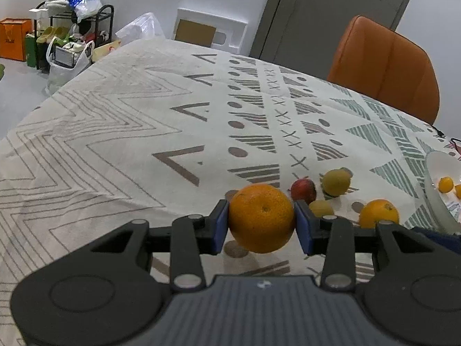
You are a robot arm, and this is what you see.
**What gripper opening do I need for the yellow-green fruit located at [335, 181]? In millimetres, please.**
28 mm

**From where this photo was taken, how far away is the large orange located at [261, 220]? In millimetres, please.**
128 mm

**From where this photo was taken, how far away is the yellow-green fruit located at [335, 181]? In millimetres, please.**
235 mm

